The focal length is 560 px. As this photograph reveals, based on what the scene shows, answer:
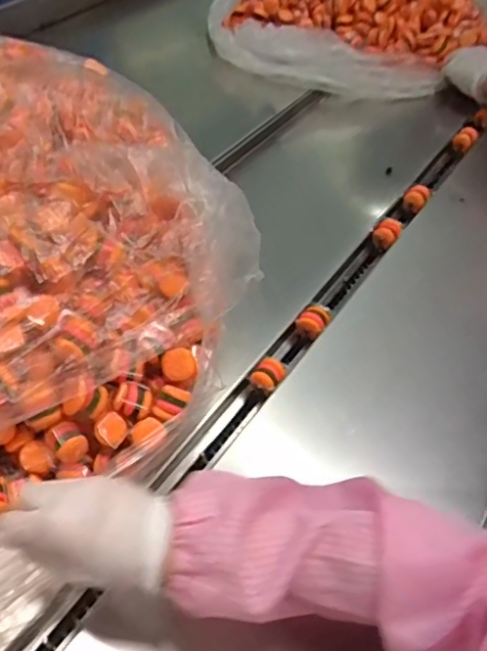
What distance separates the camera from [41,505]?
0.336 m

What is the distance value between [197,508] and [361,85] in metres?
0.850

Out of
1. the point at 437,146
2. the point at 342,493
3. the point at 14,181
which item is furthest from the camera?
the point at 437,146

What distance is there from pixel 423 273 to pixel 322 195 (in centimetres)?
37.1

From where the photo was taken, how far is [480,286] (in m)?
1.192

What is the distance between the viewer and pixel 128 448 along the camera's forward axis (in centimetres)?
45.7

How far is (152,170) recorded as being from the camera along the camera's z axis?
1.686ft

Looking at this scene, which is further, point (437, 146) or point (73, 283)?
point (437, 146)

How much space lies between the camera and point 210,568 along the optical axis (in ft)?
1.017

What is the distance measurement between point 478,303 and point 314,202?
0.429m

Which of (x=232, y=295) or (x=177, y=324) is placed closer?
(x=177, y=324)

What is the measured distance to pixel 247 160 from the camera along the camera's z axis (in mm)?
1086

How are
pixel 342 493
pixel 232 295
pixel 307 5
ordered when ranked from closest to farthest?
1. pixel 342 493
2. pixel 232 295
3. pixel 307 5

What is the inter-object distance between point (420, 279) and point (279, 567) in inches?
43.13

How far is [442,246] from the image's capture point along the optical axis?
121.7 centimetres

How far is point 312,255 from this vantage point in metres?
1.126

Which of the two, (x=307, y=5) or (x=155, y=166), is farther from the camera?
(x=307, y=5)

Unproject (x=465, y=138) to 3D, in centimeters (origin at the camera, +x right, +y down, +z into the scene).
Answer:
(34.0, -28.0, 95.0)

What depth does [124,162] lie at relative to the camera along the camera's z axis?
1.649 ft

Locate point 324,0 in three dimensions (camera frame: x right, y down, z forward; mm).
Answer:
(139, -568, 1117)

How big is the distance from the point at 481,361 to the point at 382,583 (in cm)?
109.8

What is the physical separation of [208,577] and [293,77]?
85.2cm

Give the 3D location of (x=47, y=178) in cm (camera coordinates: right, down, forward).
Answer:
(-16.2, -11.8, 47.6)
